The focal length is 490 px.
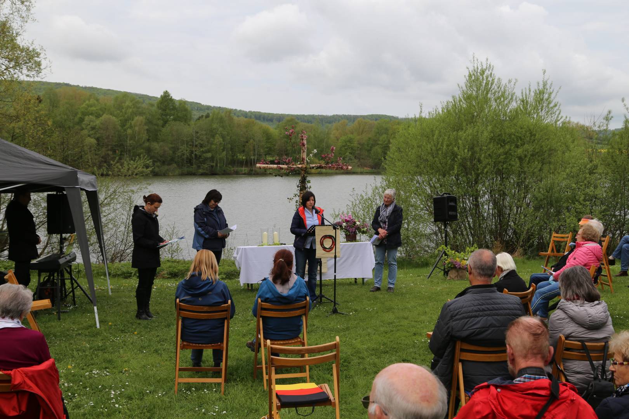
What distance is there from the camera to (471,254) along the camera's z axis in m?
3.67

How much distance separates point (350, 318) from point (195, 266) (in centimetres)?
298

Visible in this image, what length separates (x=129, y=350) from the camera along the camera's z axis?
18.9ft

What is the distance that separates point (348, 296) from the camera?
8.49 m

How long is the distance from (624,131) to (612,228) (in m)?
2.82

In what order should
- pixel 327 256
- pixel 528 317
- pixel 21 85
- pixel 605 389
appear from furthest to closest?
pixel 21 85
pixel 327 256
pixel 605 389
pixel 528 317

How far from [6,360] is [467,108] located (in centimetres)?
1435

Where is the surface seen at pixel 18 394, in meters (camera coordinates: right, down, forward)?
(-1.67, 1.04, 2.77)

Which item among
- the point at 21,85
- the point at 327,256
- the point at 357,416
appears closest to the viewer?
the point at 357,416

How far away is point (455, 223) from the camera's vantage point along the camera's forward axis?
15.5 m

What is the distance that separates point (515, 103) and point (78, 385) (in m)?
14.1

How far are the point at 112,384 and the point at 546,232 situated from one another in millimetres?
13343

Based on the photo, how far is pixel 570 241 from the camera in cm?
1076

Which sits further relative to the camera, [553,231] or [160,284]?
[553,231]

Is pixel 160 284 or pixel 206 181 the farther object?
pixel 206 181

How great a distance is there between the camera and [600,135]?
50.9 feet

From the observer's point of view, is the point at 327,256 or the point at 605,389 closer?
the point at 605,389

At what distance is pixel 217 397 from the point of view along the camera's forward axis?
14.4 feet

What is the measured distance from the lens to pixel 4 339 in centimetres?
287

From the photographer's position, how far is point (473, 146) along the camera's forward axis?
14.8 m

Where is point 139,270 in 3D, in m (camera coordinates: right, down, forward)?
(-2.42, 0.84, 6.80)

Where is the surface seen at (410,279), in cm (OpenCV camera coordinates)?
(204, 149, 1046)

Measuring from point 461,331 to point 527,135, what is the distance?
12.7 m
